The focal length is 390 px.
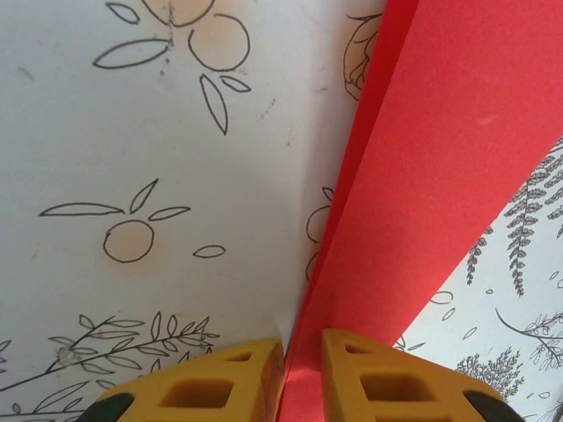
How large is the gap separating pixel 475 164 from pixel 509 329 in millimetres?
84

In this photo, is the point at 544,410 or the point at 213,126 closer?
the point at 213,126

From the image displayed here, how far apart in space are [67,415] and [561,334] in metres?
0.165

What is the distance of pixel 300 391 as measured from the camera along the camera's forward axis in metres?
0.096

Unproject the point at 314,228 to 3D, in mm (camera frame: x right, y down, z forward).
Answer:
(7, 4, 83)

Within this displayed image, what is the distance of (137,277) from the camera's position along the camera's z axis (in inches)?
2.82

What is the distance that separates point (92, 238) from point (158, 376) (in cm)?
2.7

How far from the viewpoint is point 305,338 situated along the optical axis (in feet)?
0.294

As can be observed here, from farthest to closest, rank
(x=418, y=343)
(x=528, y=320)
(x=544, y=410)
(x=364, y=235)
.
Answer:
(x=544, y=410)
(x=528, y=320)
(x=418, y=343)
(x=364, y=235)

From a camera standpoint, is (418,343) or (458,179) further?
(418,343)

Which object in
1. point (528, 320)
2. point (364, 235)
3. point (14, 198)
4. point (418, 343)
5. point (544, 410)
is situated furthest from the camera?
point (544, 410)

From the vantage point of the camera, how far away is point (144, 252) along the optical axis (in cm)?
7.1

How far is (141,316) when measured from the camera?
75 mm

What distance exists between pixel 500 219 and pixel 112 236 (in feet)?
0.322

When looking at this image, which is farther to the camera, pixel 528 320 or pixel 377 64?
pixel 528 320

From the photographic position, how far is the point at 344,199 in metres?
0.076

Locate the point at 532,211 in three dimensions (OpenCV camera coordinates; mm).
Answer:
(73, 0, 112)

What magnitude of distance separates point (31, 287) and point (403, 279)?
72mm

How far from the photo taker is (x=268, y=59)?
0.066 m

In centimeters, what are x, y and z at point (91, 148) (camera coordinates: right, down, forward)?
(-2.9, -1.0, 6.1)

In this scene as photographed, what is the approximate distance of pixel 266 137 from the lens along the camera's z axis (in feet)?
0.234

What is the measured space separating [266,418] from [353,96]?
6.7 centimetres

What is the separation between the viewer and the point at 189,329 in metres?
0.080
